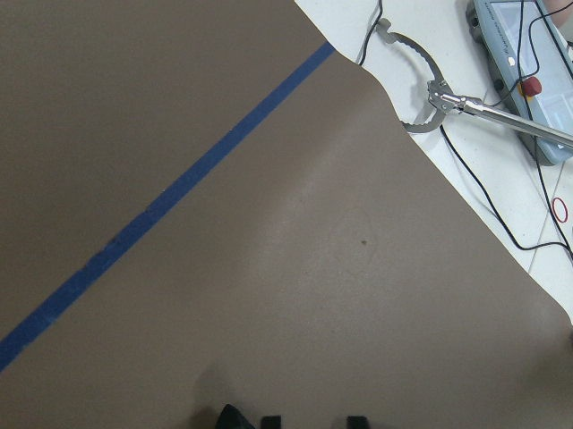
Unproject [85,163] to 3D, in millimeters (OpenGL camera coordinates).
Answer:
(-109, 29, -226)

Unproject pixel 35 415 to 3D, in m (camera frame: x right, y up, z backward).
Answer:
(-0.114, -0.090, -0.188)

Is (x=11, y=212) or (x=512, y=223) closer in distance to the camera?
(x=11, y=212)

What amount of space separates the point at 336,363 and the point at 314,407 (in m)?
0.030

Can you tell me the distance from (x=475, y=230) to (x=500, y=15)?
45.4cm

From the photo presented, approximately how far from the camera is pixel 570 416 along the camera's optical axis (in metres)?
0.378

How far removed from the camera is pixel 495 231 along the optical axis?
56.9 centimetres

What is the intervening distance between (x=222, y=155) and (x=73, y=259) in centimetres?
10.7

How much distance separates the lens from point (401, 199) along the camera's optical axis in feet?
1.113

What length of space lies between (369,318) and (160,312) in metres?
0.145

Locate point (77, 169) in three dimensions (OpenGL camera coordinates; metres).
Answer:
(-0.112, 0.026, -0.223)

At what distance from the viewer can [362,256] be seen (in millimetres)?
305

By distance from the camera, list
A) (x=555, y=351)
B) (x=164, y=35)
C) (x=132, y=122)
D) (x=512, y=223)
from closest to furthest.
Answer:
(x=132, y=122), (x=164, y=35), (x=555, y=351), (x=512, y=223)

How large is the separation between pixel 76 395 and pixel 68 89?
6.34 inches

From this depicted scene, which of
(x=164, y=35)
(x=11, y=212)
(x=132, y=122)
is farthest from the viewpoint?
(x=164, y=35)

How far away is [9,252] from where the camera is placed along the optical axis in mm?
199

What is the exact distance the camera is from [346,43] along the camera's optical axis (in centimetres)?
51.4

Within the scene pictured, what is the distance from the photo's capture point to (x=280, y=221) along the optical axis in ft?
0.911

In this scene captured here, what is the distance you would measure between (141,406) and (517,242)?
1.808 ft

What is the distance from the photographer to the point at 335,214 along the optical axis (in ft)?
0.991

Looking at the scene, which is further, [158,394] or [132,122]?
[132,122]

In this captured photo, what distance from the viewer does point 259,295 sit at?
0.257m
